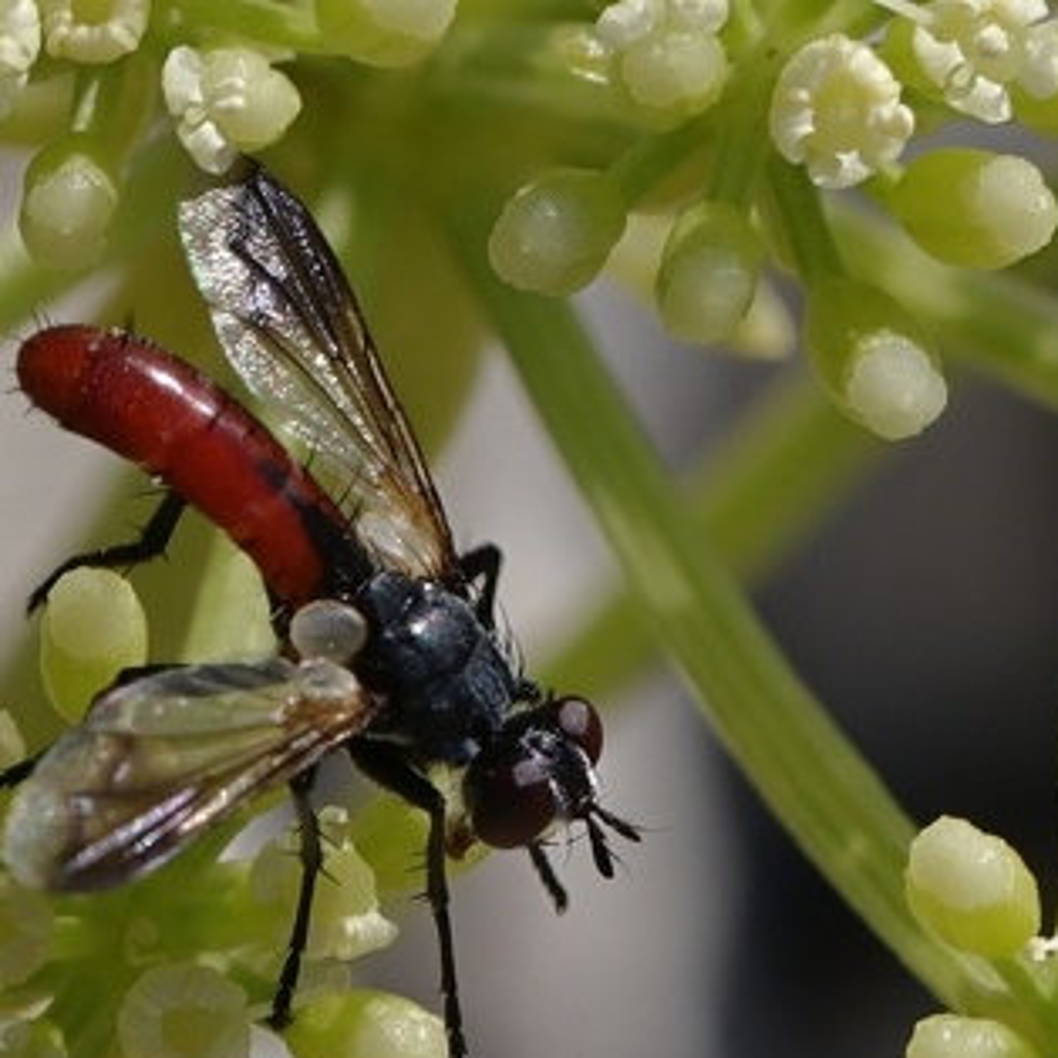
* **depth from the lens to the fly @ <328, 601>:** 7.1 cm
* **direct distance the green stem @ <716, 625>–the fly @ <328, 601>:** 0.6 cm
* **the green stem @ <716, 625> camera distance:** 6.8 cm
